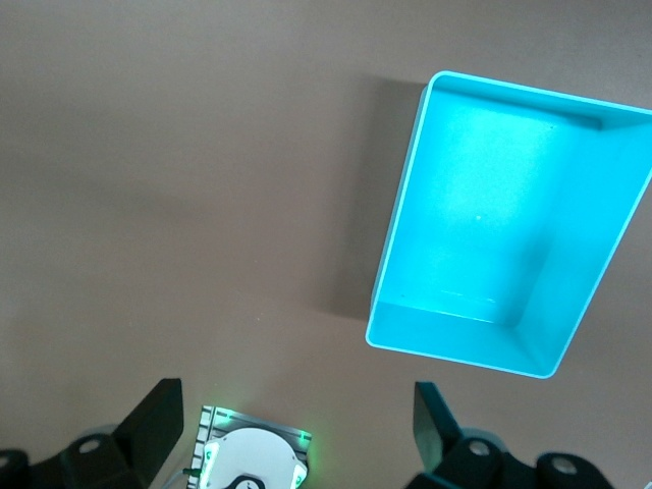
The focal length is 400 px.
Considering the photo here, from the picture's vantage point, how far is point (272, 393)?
26.04 inches

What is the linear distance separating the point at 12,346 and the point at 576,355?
3.006 ft

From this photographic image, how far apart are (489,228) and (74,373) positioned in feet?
2.351

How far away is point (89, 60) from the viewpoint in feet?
1.614

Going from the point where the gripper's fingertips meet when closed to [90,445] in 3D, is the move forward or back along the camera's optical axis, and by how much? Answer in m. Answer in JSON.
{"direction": "back", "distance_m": 0.059}

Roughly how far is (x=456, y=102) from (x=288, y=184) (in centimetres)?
23.5

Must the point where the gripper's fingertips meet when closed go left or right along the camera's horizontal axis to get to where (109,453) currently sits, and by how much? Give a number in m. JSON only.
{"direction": "left", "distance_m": 0.047}

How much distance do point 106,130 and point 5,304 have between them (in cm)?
35.6

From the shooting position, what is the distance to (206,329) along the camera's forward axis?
62.5 cm

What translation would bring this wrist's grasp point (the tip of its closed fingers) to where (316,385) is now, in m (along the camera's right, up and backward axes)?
(-0.009, -0.170, -0.485)

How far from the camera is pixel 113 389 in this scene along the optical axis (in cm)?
68.5

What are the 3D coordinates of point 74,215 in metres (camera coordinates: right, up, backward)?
(-0.370, 0.045, -0.570)

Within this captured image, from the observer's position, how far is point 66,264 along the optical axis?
0.601 metres

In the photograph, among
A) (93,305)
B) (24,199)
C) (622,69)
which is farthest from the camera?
(93,305)

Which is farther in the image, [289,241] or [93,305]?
[93,305]

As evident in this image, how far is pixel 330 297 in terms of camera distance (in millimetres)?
587

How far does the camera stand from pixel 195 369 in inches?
25.78

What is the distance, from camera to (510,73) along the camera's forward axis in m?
0.464

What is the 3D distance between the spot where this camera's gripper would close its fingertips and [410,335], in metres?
0.374

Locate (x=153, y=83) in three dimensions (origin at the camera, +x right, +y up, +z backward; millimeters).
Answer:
(-222, 207, -496)

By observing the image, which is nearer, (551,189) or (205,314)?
(551,189)

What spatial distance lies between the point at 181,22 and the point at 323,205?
280 millimetres

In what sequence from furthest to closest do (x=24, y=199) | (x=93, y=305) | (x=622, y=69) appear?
(x=93, y=305)
(x=24, y=199)
(x=622, y=69)

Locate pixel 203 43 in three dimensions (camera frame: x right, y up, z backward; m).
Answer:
(-0.152, 0.247, -0.476)

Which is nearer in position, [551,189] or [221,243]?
[551,189]

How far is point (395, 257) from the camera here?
555 mm

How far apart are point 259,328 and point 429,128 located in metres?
0.382
